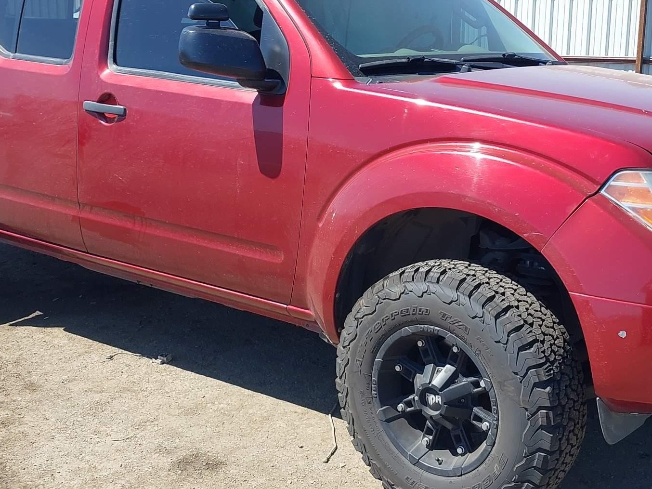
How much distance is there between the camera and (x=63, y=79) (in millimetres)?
4143

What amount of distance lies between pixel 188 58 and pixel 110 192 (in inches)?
35.8

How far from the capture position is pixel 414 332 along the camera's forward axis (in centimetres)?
313

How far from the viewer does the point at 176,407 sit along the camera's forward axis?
13.5 feet

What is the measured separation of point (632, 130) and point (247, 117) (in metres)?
1.41

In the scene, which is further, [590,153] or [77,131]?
[77,131]

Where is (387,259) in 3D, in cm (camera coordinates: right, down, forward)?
(24, 6, 360)

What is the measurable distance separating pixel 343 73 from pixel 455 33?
37.0 inches

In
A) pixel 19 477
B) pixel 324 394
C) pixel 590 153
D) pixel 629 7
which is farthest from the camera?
pixel 629 7

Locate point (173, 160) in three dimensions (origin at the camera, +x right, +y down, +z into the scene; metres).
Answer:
(-0.60, -0.33, 3.75)

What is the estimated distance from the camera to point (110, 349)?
4.80 metres

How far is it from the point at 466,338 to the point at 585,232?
51 cm

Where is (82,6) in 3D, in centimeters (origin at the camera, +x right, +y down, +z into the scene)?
(-106, -104, 415)

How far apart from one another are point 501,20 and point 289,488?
2.39m

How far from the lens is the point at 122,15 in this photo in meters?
4.03

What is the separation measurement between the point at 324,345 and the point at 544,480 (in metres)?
2.10

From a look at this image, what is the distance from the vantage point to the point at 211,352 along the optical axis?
4.76 m

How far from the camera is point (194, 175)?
3.69 m

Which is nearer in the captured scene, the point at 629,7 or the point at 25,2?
the point at 25,2

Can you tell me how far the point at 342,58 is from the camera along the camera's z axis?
342 centimetres

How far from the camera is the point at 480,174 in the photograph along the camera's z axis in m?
2.93

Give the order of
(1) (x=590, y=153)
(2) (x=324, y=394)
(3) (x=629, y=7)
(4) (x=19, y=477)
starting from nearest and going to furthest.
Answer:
(1) (x=590, y=153)
(4) (x=19, y=477)
(2) (x=324, y=394)
(3) (x=629, y=7)

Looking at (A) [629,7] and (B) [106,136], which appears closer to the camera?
(B) [106,136]
